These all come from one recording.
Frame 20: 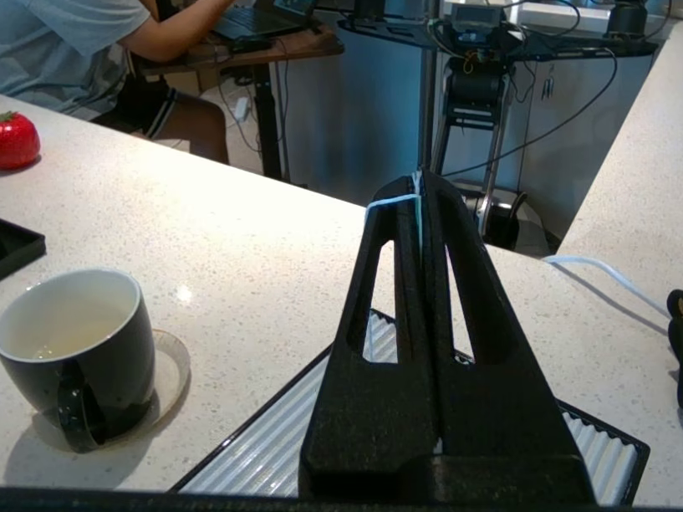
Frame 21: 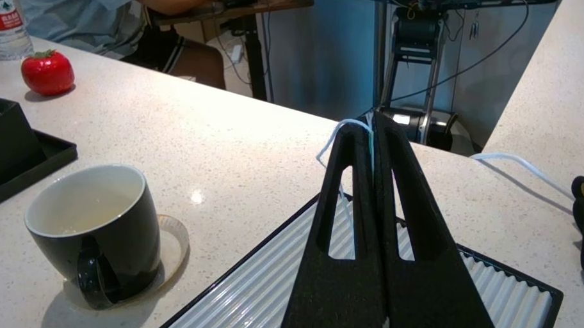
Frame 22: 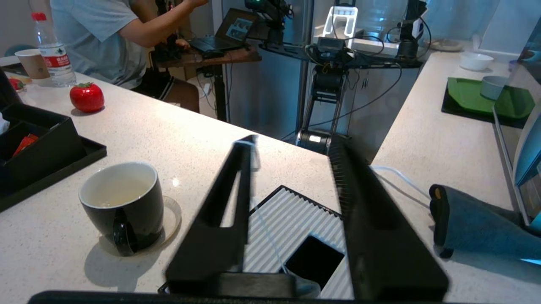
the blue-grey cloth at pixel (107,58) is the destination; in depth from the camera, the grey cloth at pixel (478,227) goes farther
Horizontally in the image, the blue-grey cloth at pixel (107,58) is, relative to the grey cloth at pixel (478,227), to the left.
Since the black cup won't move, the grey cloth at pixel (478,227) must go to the left in the image to meet it.
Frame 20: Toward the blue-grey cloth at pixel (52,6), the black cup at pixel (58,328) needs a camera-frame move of 47 cm to the left, 52 cm up and 77 cm forward.
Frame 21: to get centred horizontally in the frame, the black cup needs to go right.
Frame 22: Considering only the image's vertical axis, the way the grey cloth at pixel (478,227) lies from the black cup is down.
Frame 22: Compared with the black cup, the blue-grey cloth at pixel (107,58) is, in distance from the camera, farther.
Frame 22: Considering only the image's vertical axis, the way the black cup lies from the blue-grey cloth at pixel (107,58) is down.
